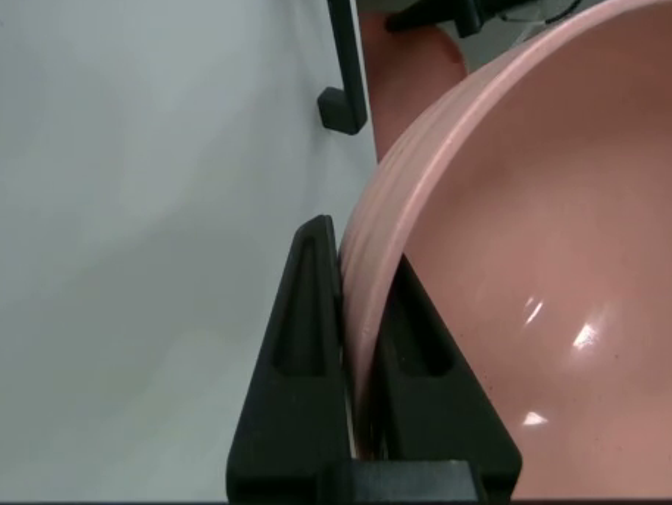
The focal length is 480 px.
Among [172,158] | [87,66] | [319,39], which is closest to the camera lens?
[87,66]

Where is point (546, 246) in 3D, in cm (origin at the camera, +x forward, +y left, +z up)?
(16.3, -6.9, 0.2)

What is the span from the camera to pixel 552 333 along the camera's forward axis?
169 mm

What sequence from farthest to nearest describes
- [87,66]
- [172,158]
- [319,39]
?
[319,39], [172,158], [87,66]

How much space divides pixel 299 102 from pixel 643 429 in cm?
16.8

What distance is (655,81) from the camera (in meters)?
0.128

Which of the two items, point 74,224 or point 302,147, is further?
point 302,147

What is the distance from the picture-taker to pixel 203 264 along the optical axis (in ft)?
0.610

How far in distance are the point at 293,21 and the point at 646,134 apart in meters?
0.119

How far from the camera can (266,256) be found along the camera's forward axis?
0.219 m

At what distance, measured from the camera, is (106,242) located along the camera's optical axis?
0.145 m

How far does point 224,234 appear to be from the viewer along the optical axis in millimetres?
189

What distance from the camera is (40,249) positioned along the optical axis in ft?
0.421

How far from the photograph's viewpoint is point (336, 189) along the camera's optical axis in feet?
0.808

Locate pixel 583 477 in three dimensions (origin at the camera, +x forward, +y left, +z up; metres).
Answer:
(0.155, -0.079, -0.072)

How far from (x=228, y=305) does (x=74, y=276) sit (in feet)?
0.257

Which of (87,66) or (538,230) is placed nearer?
(87,66)

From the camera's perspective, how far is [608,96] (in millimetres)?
133

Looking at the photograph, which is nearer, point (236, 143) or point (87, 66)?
point (87, 66)

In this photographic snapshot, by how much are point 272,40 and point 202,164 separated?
0.164 ft

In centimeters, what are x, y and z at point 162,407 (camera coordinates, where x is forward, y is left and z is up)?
(20.0, 7.4, -6.6)

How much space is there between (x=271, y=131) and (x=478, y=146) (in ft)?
0.279

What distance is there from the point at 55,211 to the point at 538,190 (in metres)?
0.142
